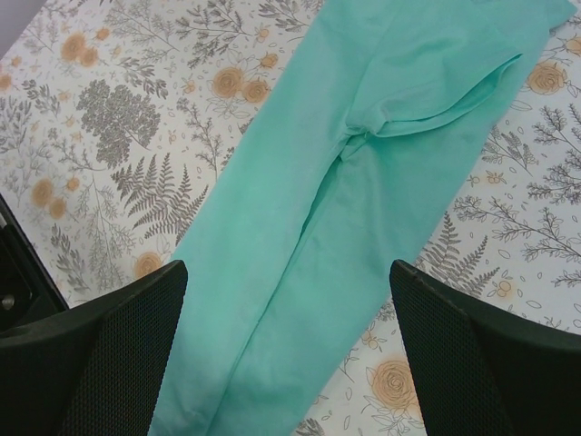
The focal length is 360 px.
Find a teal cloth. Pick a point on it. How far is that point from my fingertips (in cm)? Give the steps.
Where the fingertips would meet: at (287, 267), depth ≈ 14.9 cm
Teal cloth: at (349, 165), depth ≈ 34.9 cm
Ahead = object depth − fingertip depth = 34.9 − 14.9 = 20.0 cm
Right of the fingertips ≈ 5.9 cm
Down from the fingertips ≈ -7.4 cm
Straight-line distance = √(ahead² + right² + down²) = √(20.0² + 5.9² + (-7.4)²) = 22.1 cm
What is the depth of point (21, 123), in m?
0.525
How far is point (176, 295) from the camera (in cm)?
13.5
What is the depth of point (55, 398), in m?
0.067
